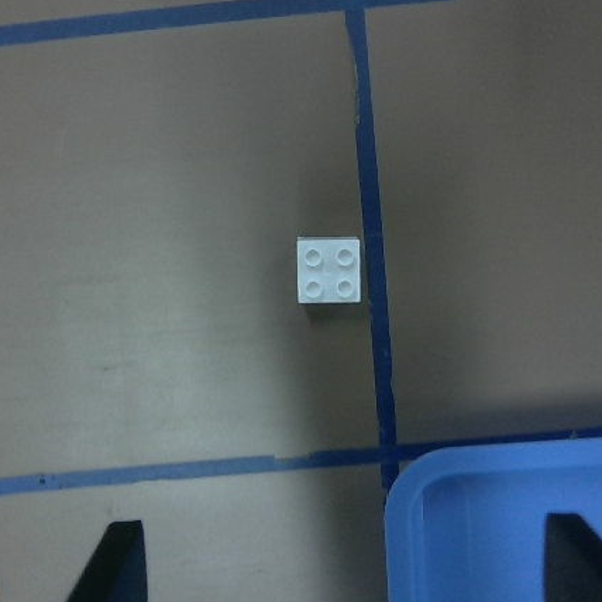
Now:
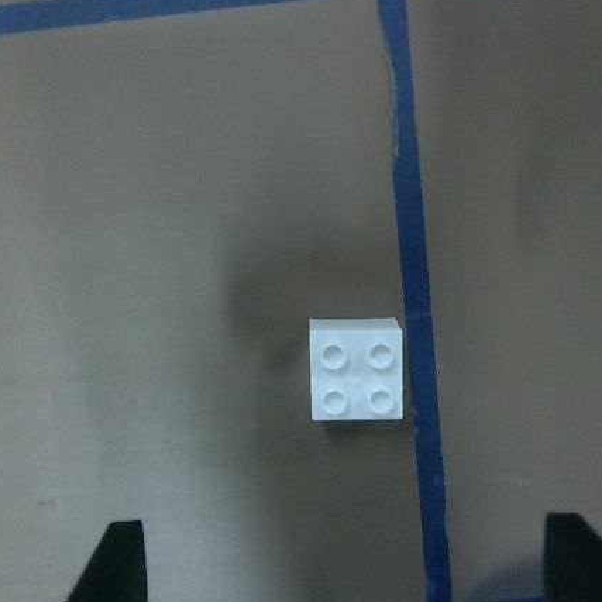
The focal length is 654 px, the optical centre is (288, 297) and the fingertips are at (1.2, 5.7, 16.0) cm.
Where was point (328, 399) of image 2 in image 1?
[309, 287]
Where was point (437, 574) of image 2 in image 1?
[386, 421]
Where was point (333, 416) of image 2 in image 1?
[312, 299]
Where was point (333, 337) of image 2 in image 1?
[313, 244]
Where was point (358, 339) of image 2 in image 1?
[330, 245]
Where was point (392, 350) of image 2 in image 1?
[353, 253]
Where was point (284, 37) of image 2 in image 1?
[281, 40]
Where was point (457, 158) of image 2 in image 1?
[400, 126]
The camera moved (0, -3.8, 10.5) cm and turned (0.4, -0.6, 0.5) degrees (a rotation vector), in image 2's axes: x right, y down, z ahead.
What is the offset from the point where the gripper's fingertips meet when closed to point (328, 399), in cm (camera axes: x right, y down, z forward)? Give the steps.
Same point in image 1: (309, 287)
Lens distortion: small
Without the rotation = (309, 287) rotated by (-0.4, 0.6, -0.5) degrees = (316, 291)
Disparity in y = 291 - 399 = -108 px
Pixels from centre = 291 - 297 = -6 px
Depth = (focal length * move down - pixels from centre * move ahead) / disparity = (654 * (-3.8) - (-6) * 10.5) / (-108) = (-2485.2 - (-63)) / (-108) = -2422.2 / (-108) = 22.4 cm
Right of the camera = (x - centre x) * depth / focal length = (328 - 288) * 22.4 / 654 = 1.4 cm
Down from the camera = (y - centre y) * depth / focal length = (399 - 297) * 22.4 / 654 = 3.5 cm
From the fingertips = (right, down, depth) - fingertips = (1.4, 3.5, 22.4) - (1.2, 5.7, 16.0) = (0.2, -2.2, 6.4) cm
Would closing now pinch that exact spot? no
